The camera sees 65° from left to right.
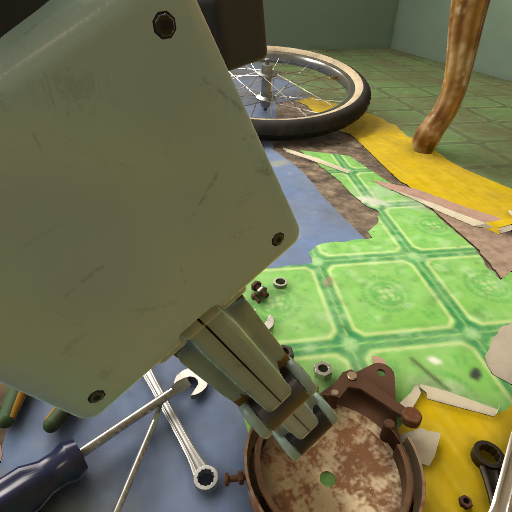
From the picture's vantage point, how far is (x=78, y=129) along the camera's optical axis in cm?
7.0

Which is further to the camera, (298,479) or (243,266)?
(298,479)

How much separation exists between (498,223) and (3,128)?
24.30 inches

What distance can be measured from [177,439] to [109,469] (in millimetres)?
48

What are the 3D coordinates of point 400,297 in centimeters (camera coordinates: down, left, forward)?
(4.4, -15.3, 42.7)

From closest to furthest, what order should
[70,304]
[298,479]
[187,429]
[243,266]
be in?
[70,304] → [243,266] → [298,479] → [187,429]

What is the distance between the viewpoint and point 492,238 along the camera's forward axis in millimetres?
529

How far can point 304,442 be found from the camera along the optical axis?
218 millimetres

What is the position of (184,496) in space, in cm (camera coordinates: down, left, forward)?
(15.4, 4.6, 25.9)

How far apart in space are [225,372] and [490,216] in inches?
22.26

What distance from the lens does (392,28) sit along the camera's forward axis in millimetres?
2002

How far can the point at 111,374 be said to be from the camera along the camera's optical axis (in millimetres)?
102

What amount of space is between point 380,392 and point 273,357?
165mm

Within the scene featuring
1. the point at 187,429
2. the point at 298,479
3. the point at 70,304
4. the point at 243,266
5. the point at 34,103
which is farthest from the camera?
the point at 187,429

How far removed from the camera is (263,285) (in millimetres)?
440

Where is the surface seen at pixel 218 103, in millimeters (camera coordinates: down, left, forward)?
(-31, 8, 82)

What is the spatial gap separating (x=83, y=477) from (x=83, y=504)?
18 mm

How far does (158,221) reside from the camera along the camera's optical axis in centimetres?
8.7

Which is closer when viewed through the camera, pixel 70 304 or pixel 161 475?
pixel 70 304

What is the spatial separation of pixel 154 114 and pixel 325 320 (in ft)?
1.13

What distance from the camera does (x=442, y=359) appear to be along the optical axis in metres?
0.36

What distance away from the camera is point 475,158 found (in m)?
0.78

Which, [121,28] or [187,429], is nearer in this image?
[121,28]
